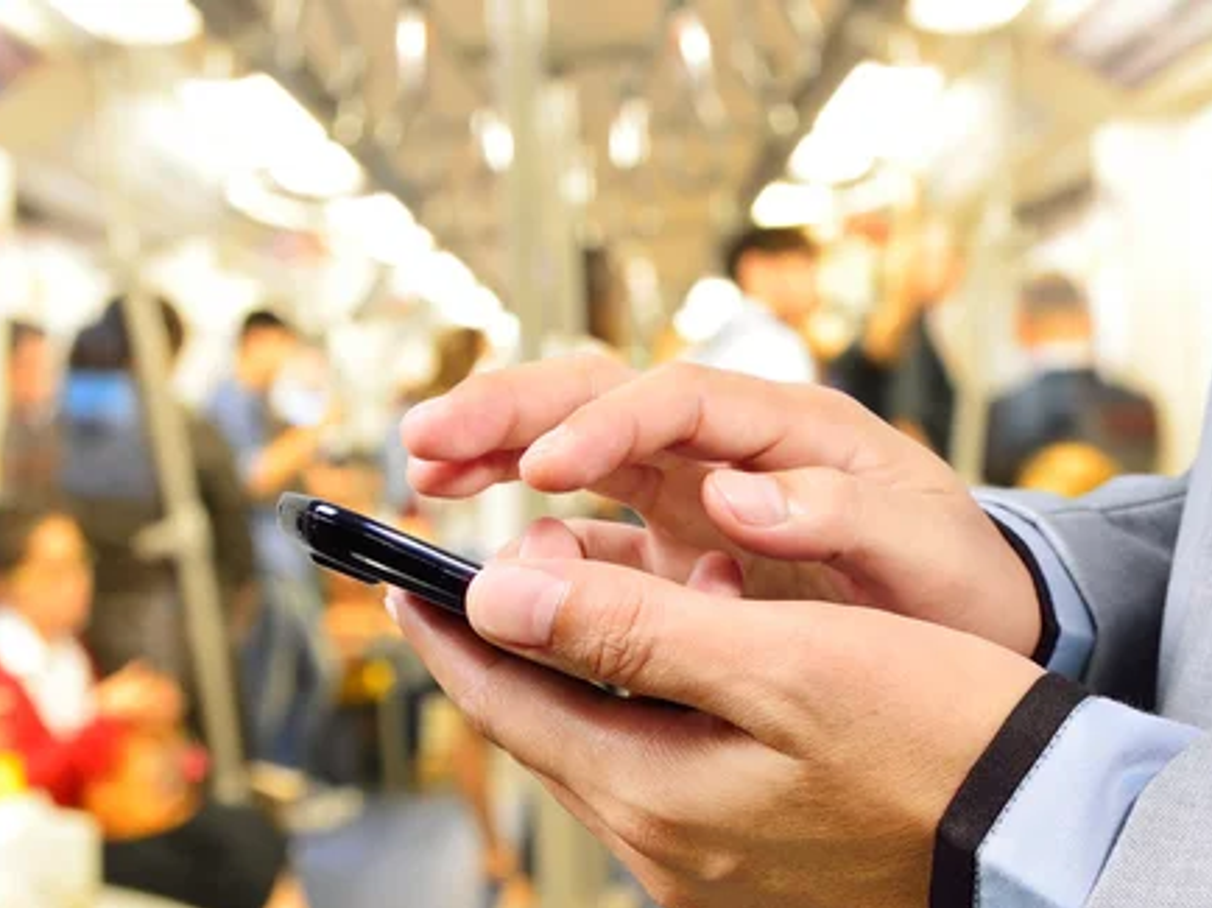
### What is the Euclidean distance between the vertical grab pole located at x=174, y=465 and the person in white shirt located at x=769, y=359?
The vertical grab pole located at x=174, y=465 and the person in white shirt located at x=769, y=359 are 1.13 m apart.

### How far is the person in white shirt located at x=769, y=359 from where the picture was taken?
Seen from the camera, the person in white shirt located at x=769, y=359 lies at a depth of 3.09 m.

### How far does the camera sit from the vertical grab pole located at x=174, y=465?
Measured from the camera, the vertical grab pole located at x=174, y=465 is 3.34 m away.

